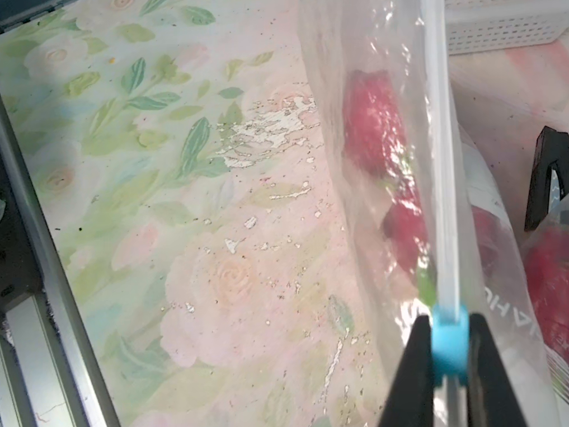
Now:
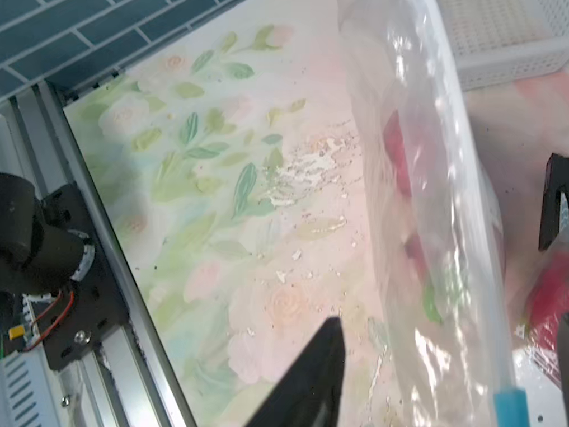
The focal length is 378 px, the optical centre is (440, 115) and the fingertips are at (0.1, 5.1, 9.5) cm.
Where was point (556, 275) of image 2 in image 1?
[547, 255]
